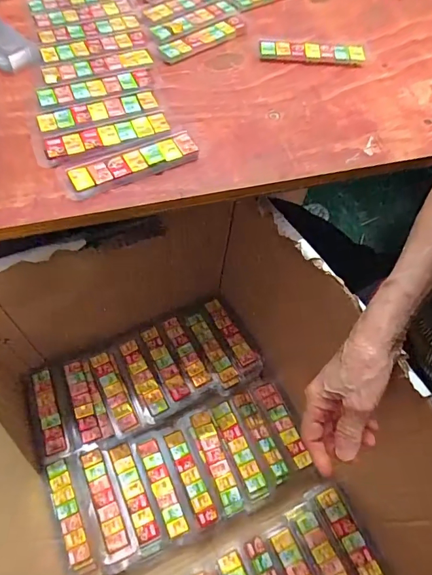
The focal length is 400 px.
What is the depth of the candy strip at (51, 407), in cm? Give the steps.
Opposite edges: (36, 370), (58, 453)
Actual size ≈ 12.0 cm
Size in pixels = sqrt((58 - 36)^2 + (453 - 370)^2) = 86 px
Distance = focal length * actual size / size in pixels = 400 * 12.0 / 86 = 55.8 cm
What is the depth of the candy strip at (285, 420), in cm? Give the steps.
Opposite edges: (260, 383), (309, 466)
Actual size ≈ 13.5 cm
Size in pixels = sqrt((309 - 260)^2 + (466 - 383)^2) = 96 px
Distance = focal length * actual size / size in pixels = 400 * 13.5 / 96 = 56.2 cm
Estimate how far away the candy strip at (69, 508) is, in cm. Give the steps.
Opposite edges: (53, 462), (82, 569)
Actual size ≈ 13.7 cm
Size in pixels = sqrt((82 - 53)^2 + (569 - 462)^2) = 111 px
Distance = focal length * actual size / size in pixels = 400 * 13.7 / 111 = 49.4 cm
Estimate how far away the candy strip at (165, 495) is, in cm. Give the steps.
Opposite edges: (145, 440), (180, 536)
Actual size ≈ 13.7 cm
Size in pixels = sqrt((180 - 145)^2 + (536 - 440)^2) = 102 px
Distance = focal length * actual size / size in pixels = 400 * 13.7 / 102 = 53.7 cm
